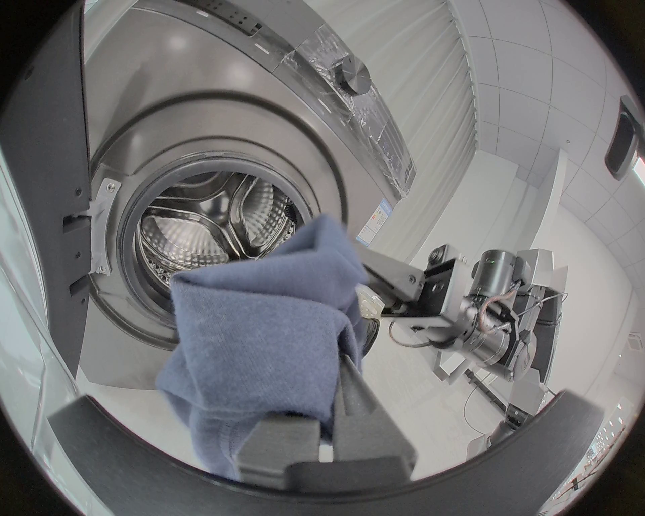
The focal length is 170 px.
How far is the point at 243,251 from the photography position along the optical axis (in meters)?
0.593

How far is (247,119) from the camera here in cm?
17.0

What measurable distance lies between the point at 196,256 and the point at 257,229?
0.746 feet

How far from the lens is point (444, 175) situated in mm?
1566

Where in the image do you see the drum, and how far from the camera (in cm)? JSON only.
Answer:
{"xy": [201, 231], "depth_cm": 47.8}

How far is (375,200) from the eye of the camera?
37.1 cm

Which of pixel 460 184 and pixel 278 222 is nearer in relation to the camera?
pixel 278 222

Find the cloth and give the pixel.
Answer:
(268, 316)

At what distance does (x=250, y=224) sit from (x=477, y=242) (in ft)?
8.427

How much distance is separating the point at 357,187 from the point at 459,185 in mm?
2595

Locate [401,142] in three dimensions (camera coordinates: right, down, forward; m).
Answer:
(0.174, -0.251, 0.315)

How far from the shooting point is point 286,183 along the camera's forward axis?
24.2 centimetres

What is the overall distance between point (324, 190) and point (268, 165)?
0.110 meters

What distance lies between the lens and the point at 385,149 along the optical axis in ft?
0.964

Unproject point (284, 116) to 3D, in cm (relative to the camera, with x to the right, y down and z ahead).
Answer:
(-4.8, -18.6, 18.6)

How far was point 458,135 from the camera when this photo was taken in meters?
1.284

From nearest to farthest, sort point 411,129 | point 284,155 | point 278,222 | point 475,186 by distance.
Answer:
point 284,155
point 278,222
point 411,129
point 475,186

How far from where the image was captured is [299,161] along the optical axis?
0.241 metres

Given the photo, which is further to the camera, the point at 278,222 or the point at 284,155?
the point at 278,222
